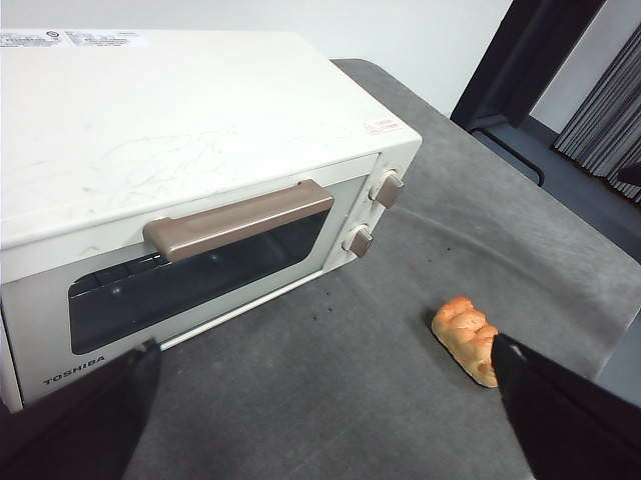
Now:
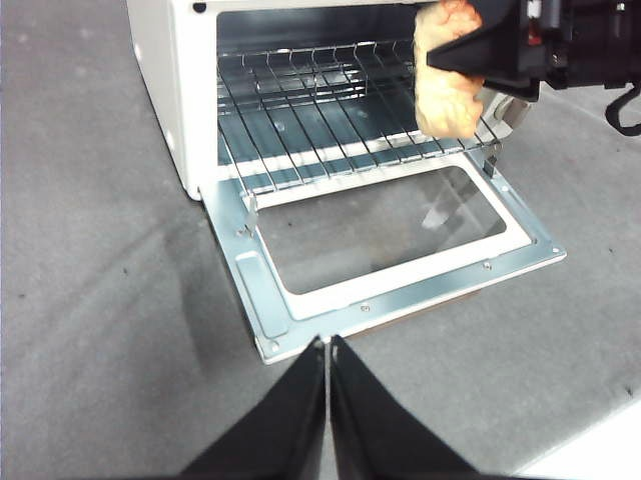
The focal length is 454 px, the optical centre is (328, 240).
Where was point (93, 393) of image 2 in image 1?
out of view
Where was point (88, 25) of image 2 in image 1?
out of view
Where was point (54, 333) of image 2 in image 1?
out of view
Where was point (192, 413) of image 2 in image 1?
out of view
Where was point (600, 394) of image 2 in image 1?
out of view
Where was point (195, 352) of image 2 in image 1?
out of view
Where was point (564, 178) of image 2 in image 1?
[411, 286]
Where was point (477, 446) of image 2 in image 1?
out of view
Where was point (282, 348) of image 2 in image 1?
out of view
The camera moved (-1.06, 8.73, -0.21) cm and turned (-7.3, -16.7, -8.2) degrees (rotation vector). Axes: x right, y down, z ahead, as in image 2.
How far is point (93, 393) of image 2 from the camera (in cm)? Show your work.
In image 1: out of view, so can't triangulate
Estimated depth ≈ 30.9 cm
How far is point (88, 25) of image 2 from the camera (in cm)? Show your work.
In image 1: out of view, so can't triangulate
Estimated depth ≈ 52.3 cm
